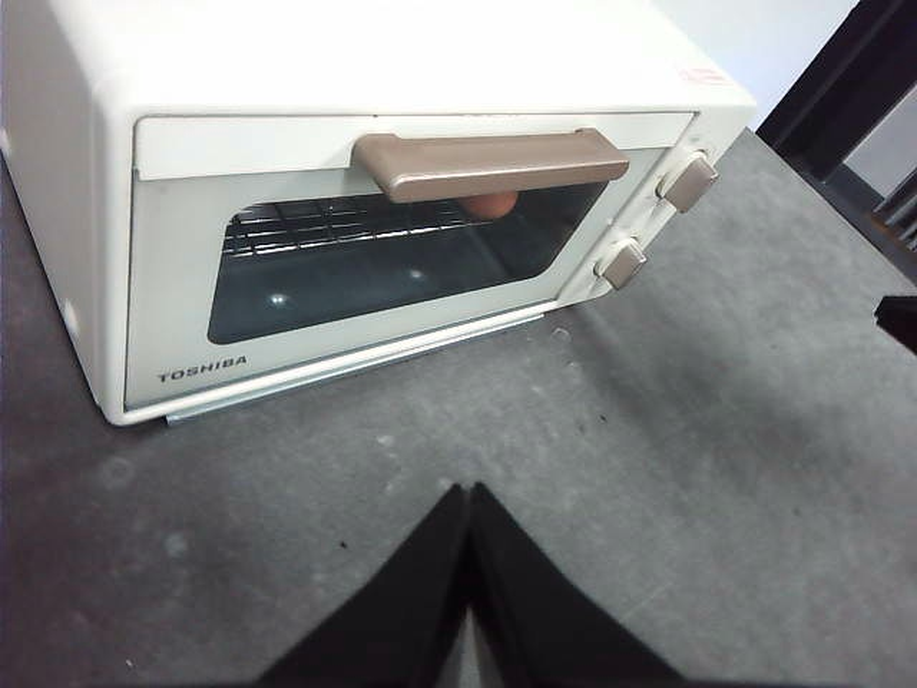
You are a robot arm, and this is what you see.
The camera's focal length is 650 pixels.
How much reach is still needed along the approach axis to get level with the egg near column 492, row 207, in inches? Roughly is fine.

About 9 in.

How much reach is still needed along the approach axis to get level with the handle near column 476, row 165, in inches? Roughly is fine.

About 6 in.

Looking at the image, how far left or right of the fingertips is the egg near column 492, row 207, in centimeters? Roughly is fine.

Right by 1 cm.

